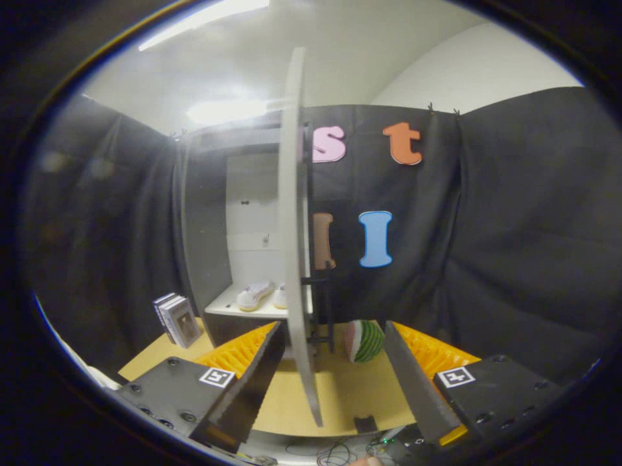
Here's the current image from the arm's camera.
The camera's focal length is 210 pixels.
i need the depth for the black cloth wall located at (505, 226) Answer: 61.0 centimeters.
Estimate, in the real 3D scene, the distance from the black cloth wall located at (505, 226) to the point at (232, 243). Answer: 116.5 centimeters.
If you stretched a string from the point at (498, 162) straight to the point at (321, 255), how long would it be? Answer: 101.2 centimeters.
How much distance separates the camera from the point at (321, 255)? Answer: 102.9 centimeters.
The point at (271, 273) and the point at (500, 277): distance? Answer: 98.6 centimeters.
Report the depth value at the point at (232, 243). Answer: 86.1 centimeters.
